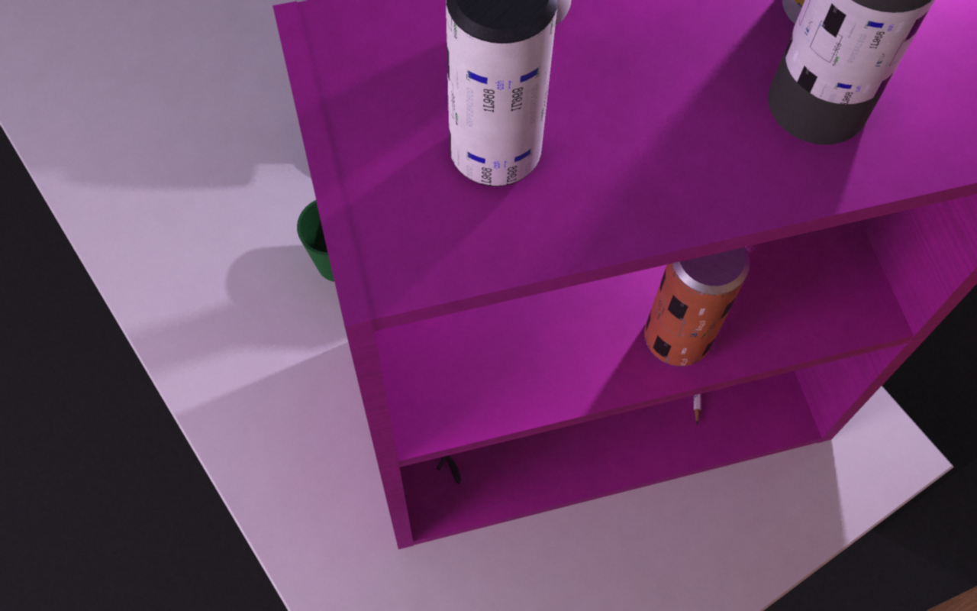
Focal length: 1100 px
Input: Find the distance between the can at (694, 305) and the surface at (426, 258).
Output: 0.231 m
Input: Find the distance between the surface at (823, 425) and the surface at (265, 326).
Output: 0.576 m
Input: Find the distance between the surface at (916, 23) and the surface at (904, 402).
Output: 1.226 m
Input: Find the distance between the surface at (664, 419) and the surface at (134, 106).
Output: 0.698 m
